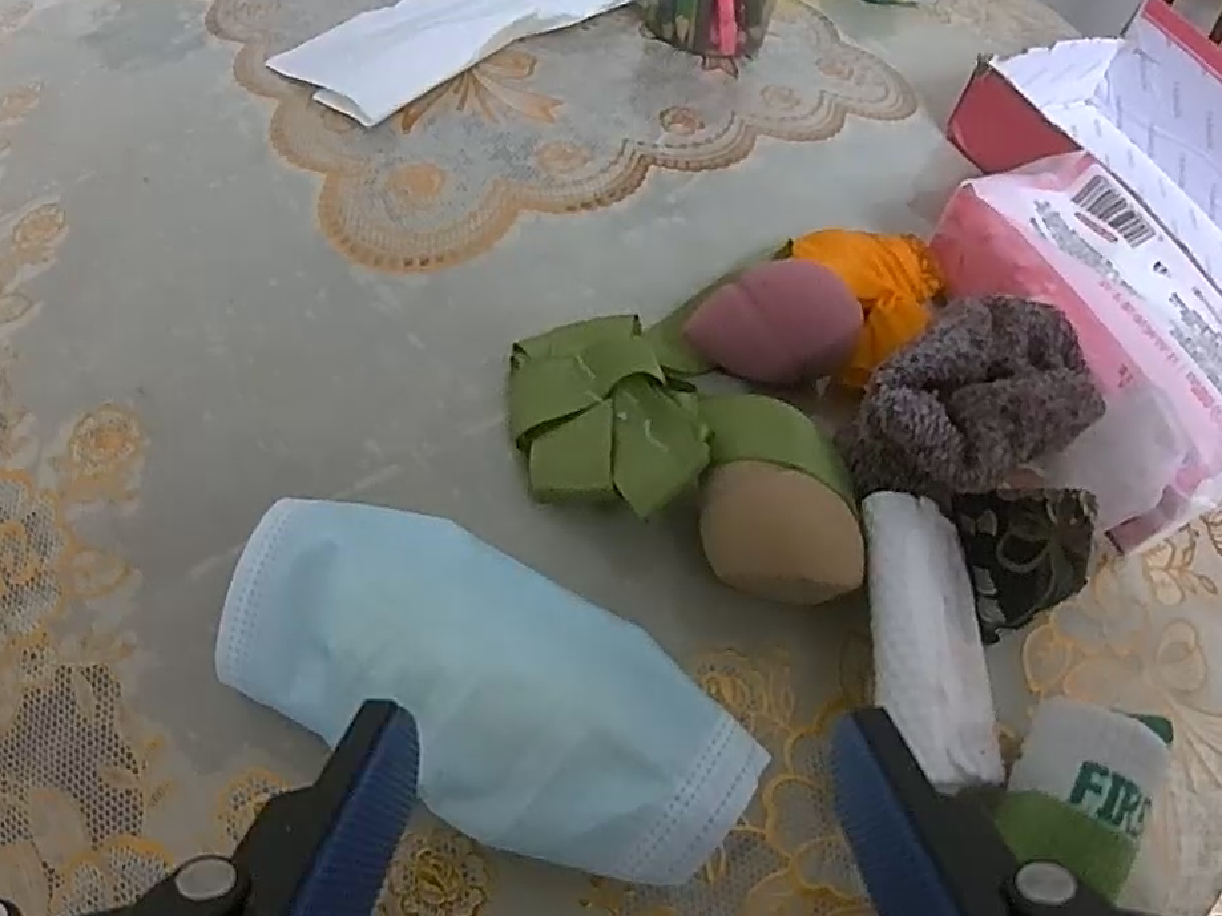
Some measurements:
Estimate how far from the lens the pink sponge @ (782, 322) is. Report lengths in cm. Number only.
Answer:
23.2
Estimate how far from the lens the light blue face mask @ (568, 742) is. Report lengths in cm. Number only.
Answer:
17.4
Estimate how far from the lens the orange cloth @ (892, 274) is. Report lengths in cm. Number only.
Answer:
25.8
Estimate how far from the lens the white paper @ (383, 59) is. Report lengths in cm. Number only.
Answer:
29.7
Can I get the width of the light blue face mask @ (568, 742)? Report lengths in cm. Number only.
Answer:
6.1
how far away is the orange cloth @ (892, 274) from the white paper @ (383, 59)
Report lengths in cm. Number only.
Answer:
22.5
